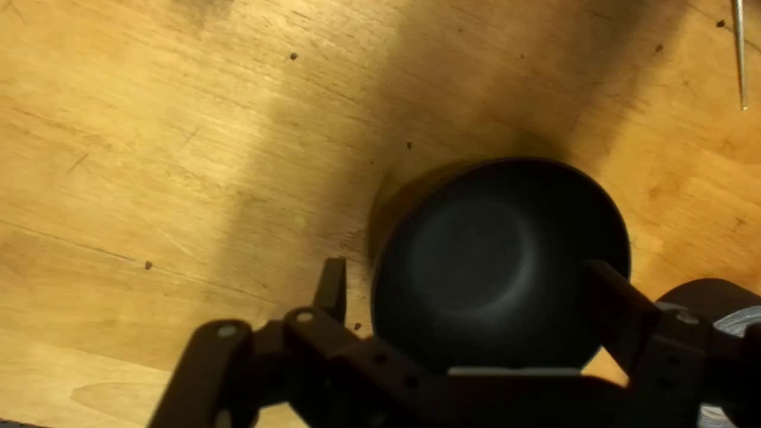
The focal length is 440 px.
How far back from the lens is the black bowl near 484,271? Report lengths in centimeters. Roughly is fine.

roughly 33 centimeters

